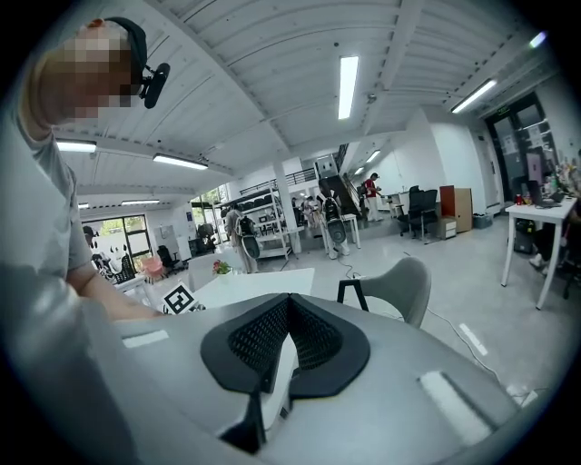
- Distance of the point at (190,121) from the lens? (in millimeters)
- 1585 millimeters
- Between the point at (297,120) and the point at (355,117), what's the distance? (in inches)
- 53.5 inches
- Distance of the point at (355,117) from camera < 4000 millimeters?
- yes
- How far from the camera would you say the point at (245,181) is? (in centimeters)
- 551.2 centimeters
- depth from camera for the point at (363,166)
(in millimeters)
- 4950 millimeters
